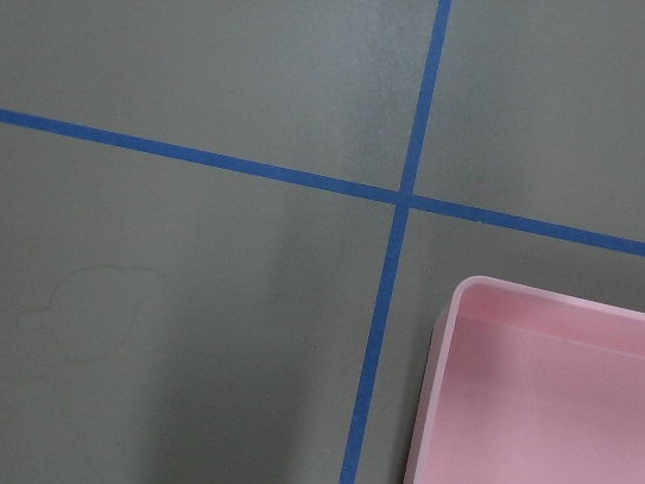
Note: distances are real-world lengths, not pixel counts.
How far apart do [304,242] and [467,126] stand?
0.15 metres

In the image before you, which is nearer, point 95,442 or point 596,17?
point 95,442

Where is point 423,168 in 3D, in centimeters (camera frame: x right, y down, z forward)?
(7.5, -5.5, 40.7)

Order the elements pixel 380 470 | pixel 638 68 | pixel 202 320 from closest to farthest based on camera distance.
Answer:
pixel 380 470 < pixel 202 320 < pixel 638 68

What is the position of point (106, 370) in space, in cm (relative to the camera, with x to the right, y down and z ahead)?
(-14.9, 8.9, 38.4)

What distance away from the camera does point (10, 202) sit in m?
0.41

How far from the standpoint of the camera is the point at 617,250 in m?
0.39

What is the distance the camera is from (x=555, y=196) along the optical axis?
1.311ft

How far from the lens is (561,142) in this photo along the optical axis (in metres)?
0.41

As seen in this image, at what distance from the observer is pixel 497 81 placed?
42.0cm

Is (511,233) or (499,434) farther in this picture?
(511,233)

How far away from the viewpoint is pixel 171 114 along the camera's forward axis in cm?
42.1

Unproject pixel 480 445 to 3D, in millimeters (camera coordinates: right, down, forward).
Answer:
(106, 136, 364)

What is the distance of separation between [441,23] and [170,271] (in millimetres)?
282

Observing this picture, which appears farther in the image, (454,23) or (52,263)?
(454,23)

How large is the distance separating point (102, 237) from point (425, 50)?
0.28m

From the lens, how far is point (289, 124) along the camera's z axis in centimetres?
41.7

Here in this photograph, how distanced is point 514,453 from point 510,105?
252mm

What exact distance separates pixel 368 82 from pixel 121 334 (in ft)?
0.85

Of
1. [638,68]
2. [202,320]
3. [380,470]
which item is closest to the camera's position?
[380,470]

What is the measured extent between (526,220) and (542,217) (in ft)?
0.04

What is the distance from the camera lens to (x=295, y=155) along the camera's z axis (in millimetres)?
412

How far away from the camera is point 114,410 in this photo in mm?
378
